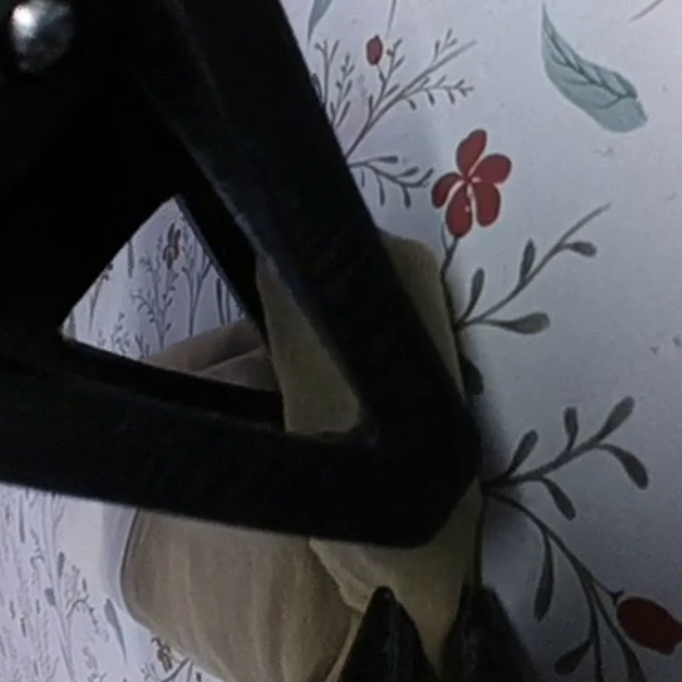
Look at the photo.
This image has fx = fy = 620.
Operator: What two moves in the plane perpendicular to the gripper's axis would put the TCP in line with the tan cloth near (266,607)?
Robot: Left by 1.4 inches; down by 1.0 inches
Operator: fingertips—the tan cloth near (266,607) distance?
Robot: Approx. 1.8 inches
